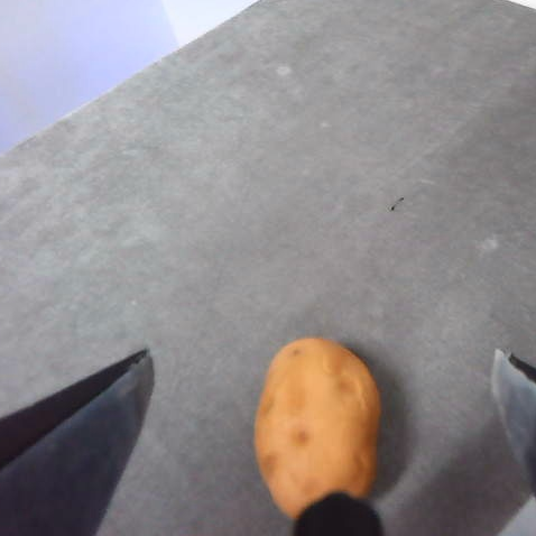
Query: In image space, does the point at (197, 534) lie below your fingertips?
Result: Yep.
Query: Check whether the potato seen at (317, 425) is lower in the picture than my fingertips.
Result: Yep.
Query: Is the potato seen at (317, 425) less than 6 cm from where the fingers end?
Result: Nope.
